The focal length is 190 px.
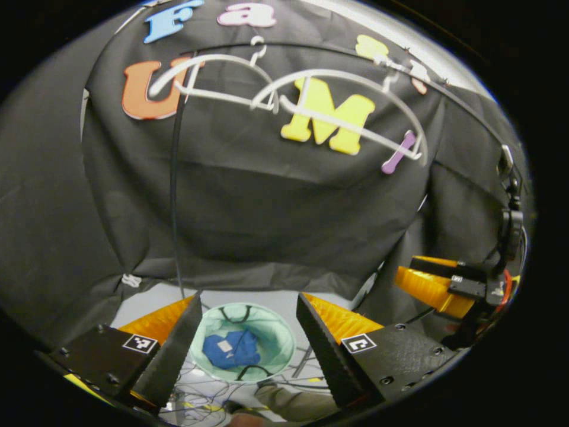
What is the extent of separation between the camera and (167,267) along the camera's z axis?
890mm

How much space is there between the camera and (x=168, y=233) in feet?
2.526

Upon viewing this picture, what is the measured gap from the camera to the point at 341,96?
523 millimetres

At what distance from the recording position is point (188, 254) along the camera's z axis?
863mm

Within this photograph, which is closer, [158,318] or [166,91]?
[158,318]

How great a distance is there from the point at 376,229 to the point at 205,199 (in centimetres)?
86.6

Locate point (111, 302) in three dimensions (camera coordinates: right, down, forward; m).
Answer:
(-0.900, 0.551, 0.578)

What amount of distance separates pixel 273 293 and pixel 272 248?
43.7 cm

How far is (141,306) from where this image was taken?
0.699 meters

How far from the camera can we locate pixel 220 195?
2.234 ft

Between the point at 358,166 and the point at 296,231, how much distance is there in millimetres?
428

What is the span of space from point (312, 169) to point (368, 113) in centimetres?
34.6

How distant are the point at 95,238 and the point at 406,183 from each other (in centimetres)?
149.2

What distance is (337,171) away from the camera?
0.712 metres

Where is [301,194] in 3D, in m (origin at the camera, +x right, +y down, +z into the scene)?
(0.069, -0.084, 0.750)

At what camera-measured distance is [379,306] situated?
2.993 feet

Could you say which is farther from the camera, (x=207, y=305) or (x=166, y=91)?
(x=207, y=305)

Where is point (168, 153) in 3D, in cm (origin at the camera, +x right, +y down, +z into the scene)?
(-38.2, -23.6, 52.1)

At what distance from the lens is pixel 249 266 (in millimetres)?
1011

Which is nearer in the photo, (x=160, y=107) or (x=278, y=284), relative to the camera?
(x=160, y=107)

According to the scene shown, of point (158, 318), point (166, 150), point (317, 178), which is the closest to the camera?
point (158, 318)

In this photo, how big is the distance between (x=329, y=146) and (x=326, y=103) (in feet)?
0.598

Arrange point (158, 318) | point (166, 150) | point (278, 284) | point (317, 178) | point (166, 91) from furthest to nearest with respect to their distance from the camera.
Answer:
1. point (278, 284)
2. point (317, 178)
3. point (166, 150)
4. point (166, 91)
5. point (158, 318)
